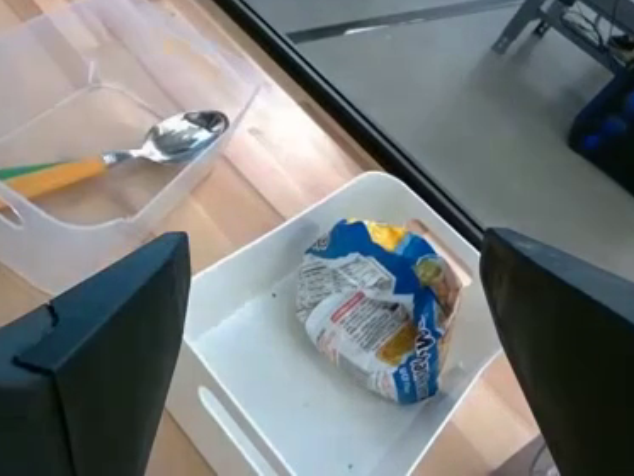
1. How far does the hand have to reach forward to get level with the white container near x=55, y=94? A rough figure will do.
Approx. 32 cm.
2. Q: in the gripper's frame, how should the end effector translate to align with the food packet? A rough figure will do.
4 cm right, 11 cm down.
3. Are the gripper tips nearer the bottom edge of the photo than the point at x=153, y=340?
No.
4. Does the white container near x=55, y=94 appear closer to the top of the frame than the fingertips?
Yes.
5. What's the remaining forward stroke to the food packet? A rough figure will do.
Approx. 17 cm.
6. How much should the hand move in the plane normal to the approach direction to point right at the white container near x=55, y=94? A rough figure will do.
19 cm left, 4 cm down.
